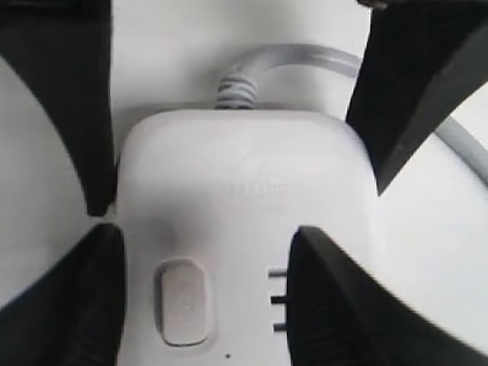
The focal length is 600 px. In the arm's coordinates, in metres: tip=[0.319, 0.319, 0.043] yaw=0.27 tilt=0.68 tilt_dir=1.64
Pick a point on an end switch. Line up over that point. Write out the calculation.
End switch: pixel (183, 303)
Going straight down, the gripper lands at: (187, 303)
Error right in the image ~ -0.001 m
Error up in the image ~ -0.001 m
Image right, in the arm's axes = (cos(yaw), sin(yaw)) = (cos(0.27), sin(0.27)) = (0.964, 0.267)
Image up, in the arm's axes = (-sin(yaw), cos(yaw)) = (-0.267, 0.964)
Move = error right * image right + error up * image up = -0.001 * (0.964, 0.267) + (-0.001) * (-0.267, 0.964) = (-0.001, -0.001) m
New position = tip + move = (0.319, 0.319) + (-0.001, -0.001) = (0.318, 0.318) m
Distance to move = sqrt((-0.001)**2 + (-0.001)**2) = 0.001 m
Lined up to begin with (within 0.02 m)? 0.001 < 0.02, so yes
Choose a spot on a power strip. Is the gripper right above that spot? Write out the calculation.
Power strip: pixel (239, 168)
Going straight down, the gripper lands at: (187, 303)
Error right in the image ~ 0.013 m
Error up in the image ~ 0.034 m
Image right, in the arm's axes = (cos(yaw), sin(yaw)) = (cos(0.27), sin(0.27)) = (0.964, 0.267)
Image up, in the arm's axes = (-sin(yaw), cos(yaw)) = (-0.267, 0.964)
Move = error right * image right + error up * image up = 0.013 * (0.964, 0.267) + 0.034 * (-0.267, 0.964) = (0.003, 0.036) m
New position = tip + move = (0.319, 0.319) + (0.003, 0.036) = (0.322, 0.355) m
Distance to move = sqrt(0.003**2 + 0.036**2) = 0.036 m
Lined up (within 0.02 m)? 0.036 >= 0.02, so no
